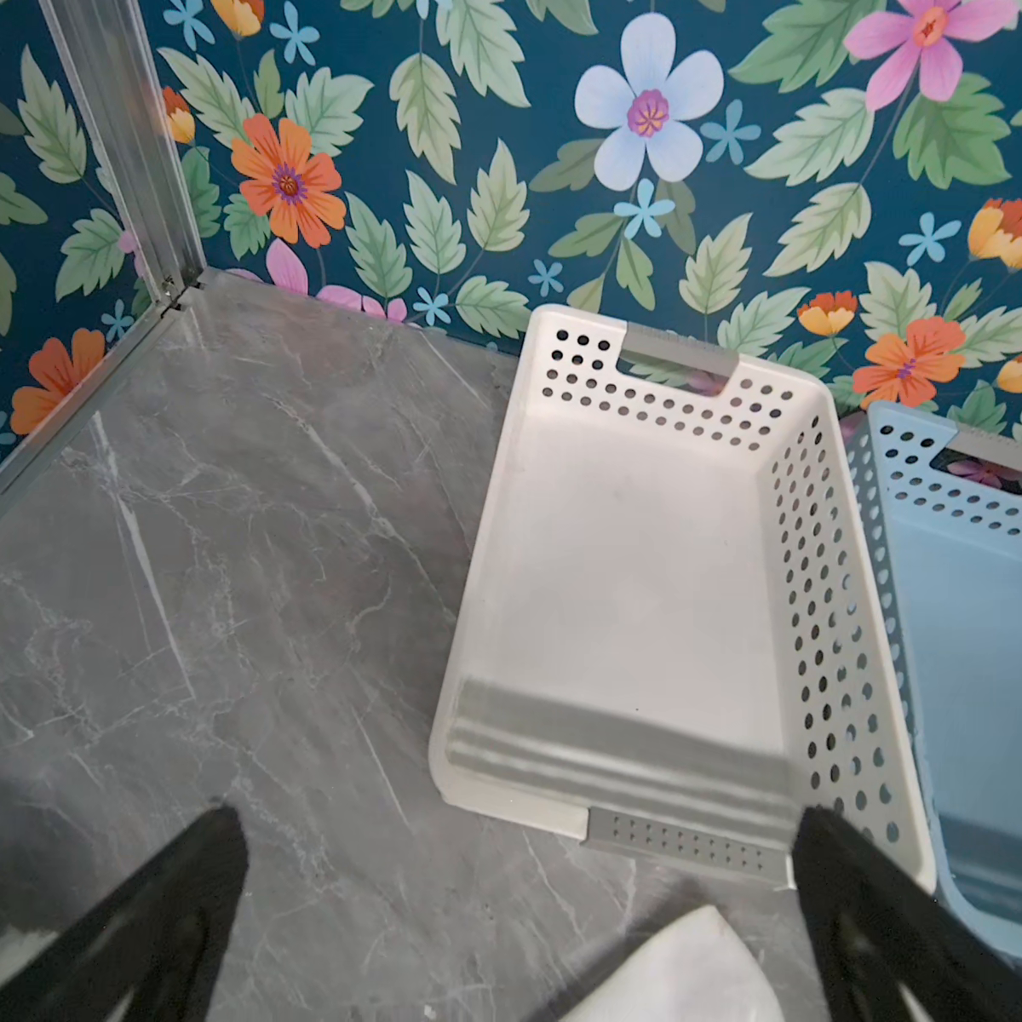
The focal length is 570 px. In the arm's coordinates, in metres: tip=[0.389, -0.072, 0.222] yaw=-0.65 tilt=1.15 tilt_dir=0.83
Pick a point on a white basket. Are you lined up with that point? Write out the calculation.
White basket: pixel (668, 700)
Going straight down, the gripper lands at: (437, 941)
Offset right in the image ≈ 0.121 m
Offset up in the image ≈ 0.107 m
Image right, in the arm's axes = (cos(yaw), sin(yaw)) = (cos(-0.65), sin(-0.65)) = (0.796, -0.605)
Image up, in the arm's axes = (-sin(yaw), cos(yaw)) = (0.605, 0.796)
Move = offset right × image right + offset up × image up = 0.121 × (0.796, -0.605) + 0.107 × (0.605, 0.796) = (0.161, 0.012) m
New position = tip + move = (0.389, -0.072) + (0.161, 0.012) = (0.550, -0.060) m
Length of the move = √(0.161² + 0.012²) = 0.161 m
Lined up (within 0.02 m)? 0.161 ≥ 0.02, so no
